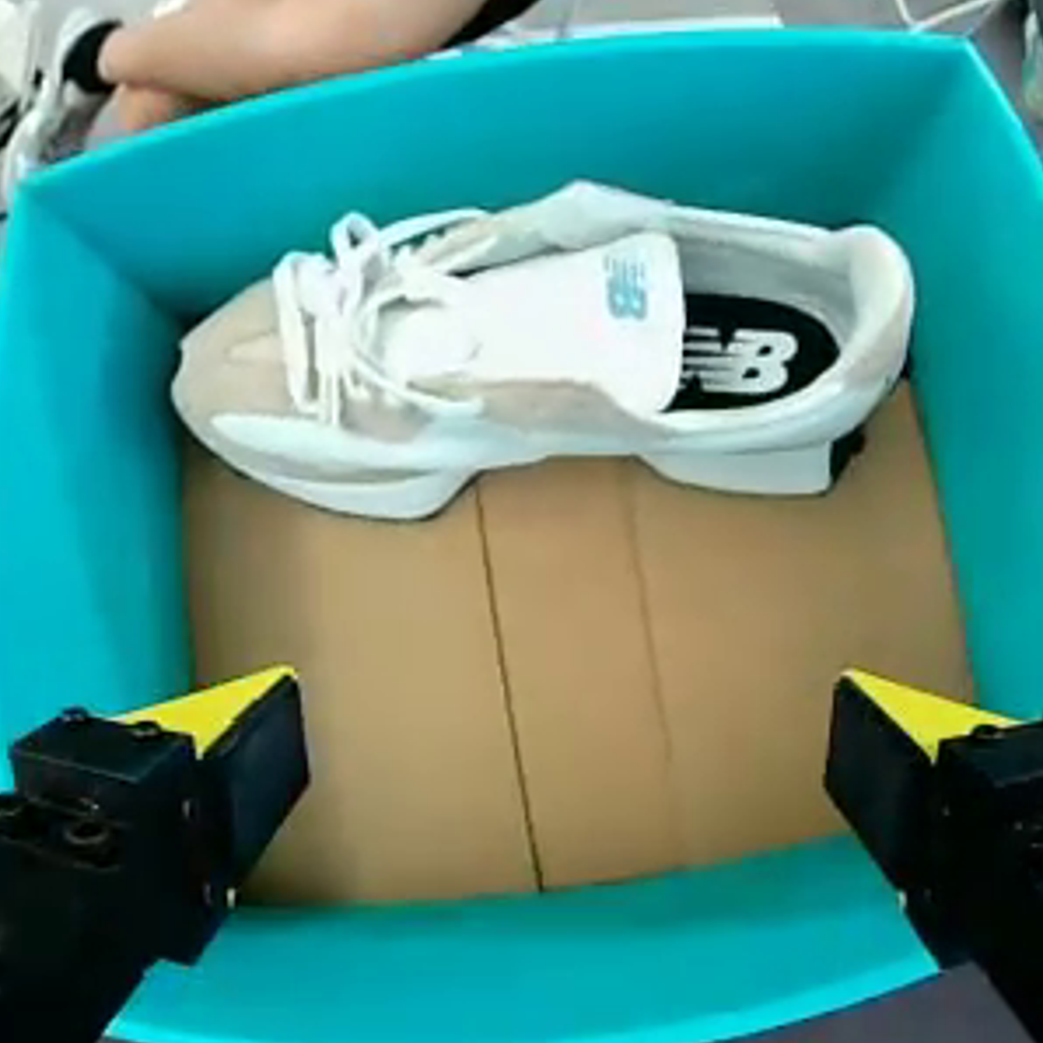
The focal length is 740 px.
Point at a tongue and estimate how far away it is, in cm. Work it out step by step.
Position in the image: (593, 316)
Edge pixels: (386, 322), (684, 322)
Span in pixels = 684 - 386 = 298 px
Physical span ≈ 10.0 cm
Distance = focal length × physical span / span in pixels = 740 × 10.0 / 298 = 24.8 cm
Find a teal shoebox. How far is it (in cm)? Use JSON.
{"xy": [834, 131], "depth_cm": 27.8}
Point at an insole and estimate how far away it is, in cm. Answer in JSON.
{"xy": [754, 351], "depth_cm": 28.8}
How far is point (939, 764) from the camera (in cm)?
7.7
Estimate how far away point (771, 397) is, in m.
0.282
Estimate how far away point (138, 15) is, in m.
1.508
